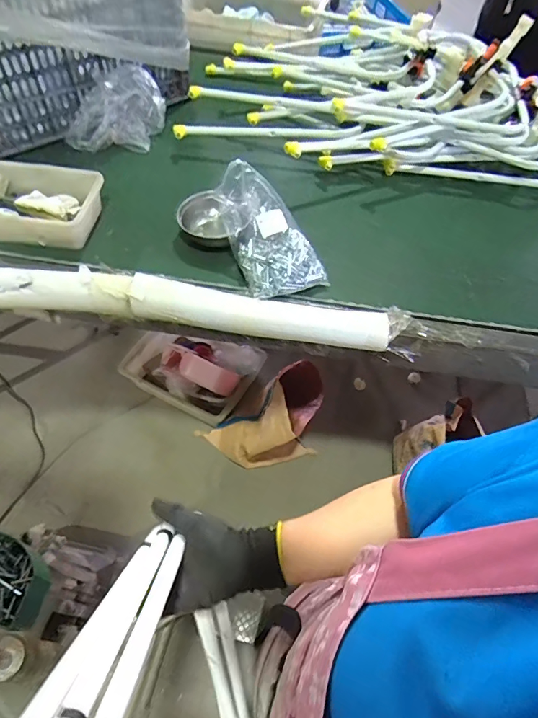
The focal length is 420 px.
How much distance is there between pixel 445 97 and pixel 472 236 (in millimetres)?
542

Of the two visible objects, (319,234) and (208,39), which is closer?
(319,234)

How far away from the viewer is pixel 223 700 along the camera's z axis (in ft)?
1.834

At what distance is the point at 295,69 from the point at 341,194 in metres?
0.400

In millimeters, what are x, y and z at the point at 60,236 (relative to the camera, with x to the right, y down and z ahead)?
(-395, -228, 864)

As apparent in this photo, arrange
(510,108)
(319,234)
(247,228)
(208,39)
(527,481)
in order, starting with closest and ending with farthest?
(527,481), (247,228), (319,234), (510,108), (208,39)

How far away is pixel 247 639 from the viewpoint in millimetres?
1067

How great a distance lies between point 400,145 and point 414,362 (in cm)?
61.5

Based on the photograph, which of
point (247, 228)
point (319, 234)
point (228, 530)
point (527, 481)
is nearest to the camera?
point (527, 481)

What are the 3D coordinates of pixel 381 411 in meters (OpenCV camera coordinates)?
(0.504, 0.237, 1.848)

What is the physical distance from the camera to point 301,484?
1.621 metres

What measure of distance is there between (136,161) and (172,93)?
267 millimetres

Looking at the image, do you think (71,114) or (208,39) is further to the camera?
(208,39)

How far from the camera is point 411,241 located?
104.4cm

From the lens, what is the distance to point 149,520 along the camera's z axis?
1452 mm

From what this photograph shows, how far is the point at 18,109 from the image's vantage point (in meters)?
1.042

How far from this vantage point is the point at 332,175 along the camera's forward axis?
3.781ft

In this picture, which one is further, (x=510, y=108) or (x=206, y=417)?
(x=206, y=417)

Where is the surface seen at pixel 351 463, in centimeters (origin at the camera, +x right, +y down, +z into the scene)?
(33.1, 42.3, 164.5)

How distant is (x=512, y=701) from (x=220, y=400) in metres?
1.512

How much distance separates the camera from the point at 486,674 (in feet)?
0.534

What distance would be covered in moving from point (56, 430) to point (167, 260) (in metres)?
1.019

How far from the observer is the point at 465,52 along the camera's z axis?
1.274 m
